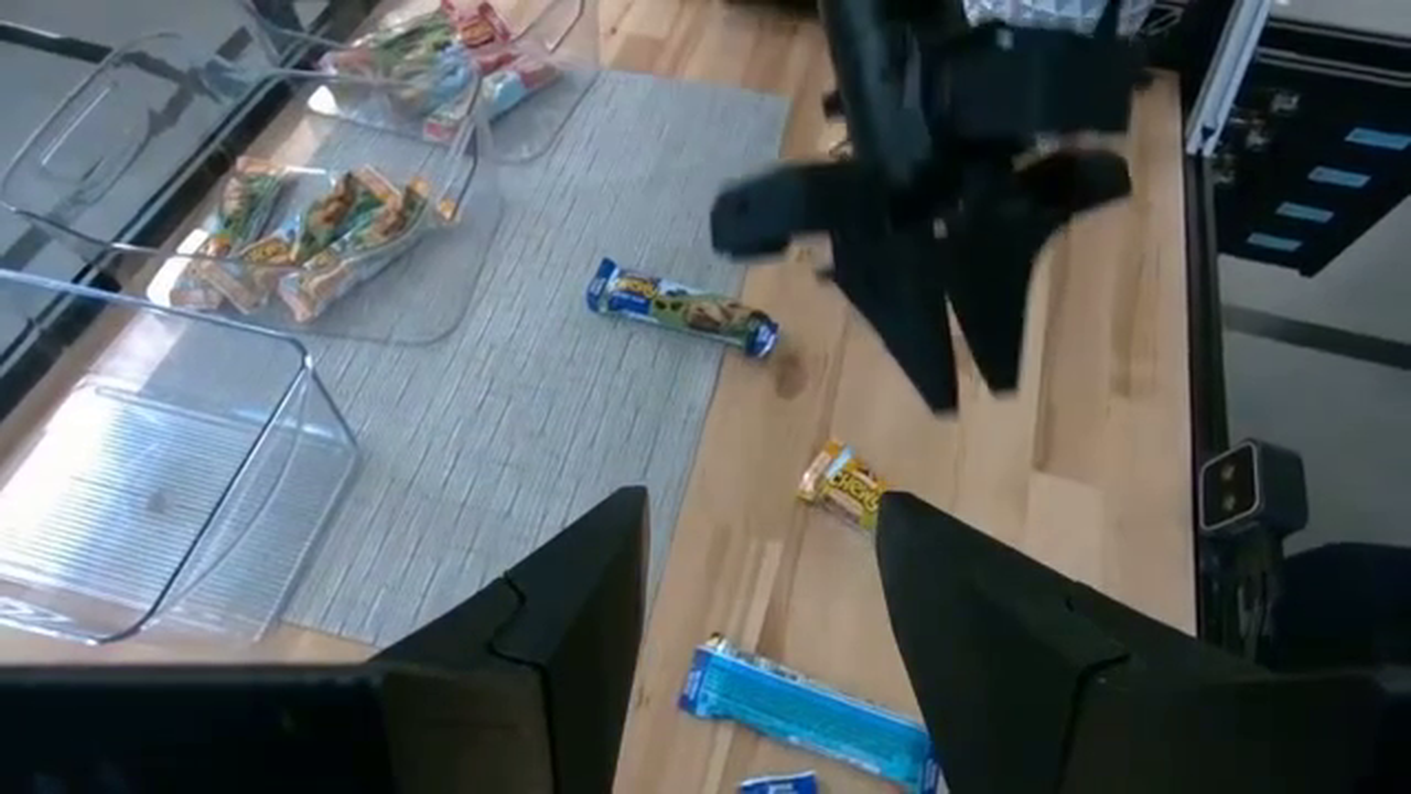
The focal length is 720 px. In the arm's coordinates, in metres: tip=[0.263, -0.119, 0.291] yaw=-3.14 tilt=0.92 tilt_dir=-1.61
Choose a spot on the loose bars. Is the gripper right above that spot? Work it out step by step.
Loose bars: at (799, 711)
Going straight down, the gripper lands at: (701, 760)
Offset right in the image ~ 0.048 m
Offset up in the image ~ 0.021 m
Image right, in the arm's axes = (cos(yaw), sin(yaw)) = (cos(-3.14), sin(-3.14)) = (-1.000, -0.002)
Image up, in the arm's axes = (-sin(yaw), cos(yaw)) = (0.002, -1.000)
Move = offset right * image right + offset up * image up = 0.048 * (-1.000, -0.002) + 0.021 * (0.002, -1.000) = (-0.048, -0.021) m
Target = tip + move = (0.263, -0.119) + (-0.048, -0.021) = (0.215, -0.140) m
Distance to move = sqrt((-0.048)**2 + (-0.021)**2) = 0.052 m
Lined up (within 0.02 m)? 0.052 >= 0.02, so no
